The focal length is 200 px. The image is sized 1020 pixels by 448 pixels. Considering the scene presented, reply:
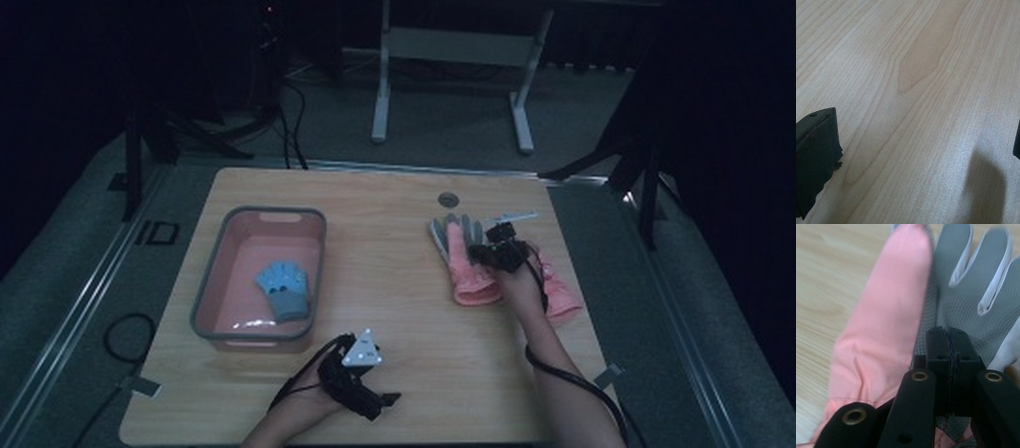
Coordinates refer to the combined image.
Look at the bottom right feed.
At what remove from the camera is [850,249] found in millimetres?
197

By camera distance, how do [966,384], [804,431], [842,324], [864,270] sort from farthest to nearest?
[864,270]
[842,324]
[804,431]
[966,384]

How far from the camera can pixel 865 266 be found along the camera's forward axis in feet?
0.61

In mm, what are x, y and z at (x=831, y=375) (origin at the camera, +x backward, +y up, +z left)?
(-134, -25, 48)

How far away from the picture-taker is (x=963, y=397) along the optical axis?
0.254 feet

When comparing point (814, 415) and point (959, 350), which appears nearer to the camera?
point (959, 350)

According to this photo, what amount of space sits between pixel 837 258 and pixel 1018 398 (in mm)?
193

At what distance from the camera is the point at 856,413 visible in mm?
60

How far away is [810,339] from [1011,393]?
5.84 inches

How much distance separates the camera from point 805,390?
0.14 m

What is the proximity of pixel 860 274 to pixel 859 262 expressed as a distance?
0.01 meters

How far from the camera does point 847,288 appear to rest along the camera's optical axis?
6.99 inches

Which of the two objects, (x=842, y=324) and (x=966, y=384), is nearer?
(x=966, y=384)

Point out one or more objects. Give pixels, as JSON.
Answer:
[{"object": "grey palm fabric", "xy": [979, 285]}]

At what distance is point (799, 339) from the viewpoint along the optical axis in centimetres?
16.4

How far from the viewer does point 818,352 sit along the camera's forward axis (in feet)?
0.51

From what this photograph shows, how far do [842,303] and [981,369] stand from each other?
5.20 inches

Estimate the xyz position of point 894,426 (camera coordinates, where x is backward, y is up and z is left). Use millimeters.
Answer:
(-51, -23, 3)
